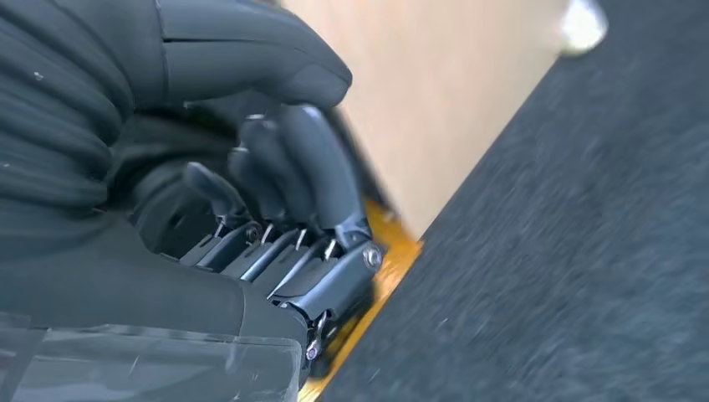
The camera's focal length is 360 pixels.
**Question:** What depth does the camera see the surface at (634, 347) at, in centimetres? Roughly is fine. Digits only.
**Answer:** 57

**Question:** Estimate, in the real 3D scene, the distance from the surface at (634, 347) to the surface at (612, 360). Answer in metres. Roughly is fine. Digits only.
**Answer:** 0.04

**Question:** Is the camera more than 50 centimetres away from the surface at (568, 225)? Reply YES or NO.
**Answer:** YES.

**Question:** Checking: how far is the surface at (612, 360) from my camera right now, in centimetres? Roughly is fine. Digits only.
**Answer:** 57

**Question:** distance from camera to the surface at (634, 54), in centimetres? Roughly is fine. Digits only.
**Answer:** 79

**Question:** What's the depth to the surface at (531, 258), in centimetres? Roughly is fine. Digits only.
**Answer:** 67

